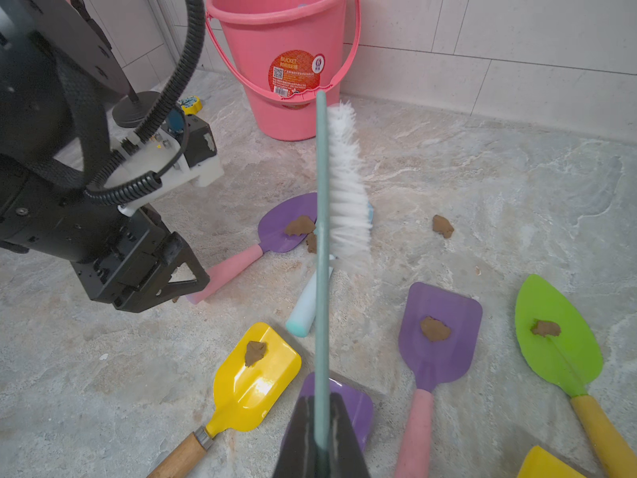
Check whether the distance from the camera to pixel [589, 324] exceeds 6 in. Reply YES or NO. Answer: YES
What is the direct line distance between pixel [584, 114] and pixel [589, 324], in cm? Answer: 36.3
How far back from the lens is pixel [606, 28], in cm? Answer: 38.8
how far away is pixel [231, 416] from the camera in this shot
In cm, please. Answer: 24.7
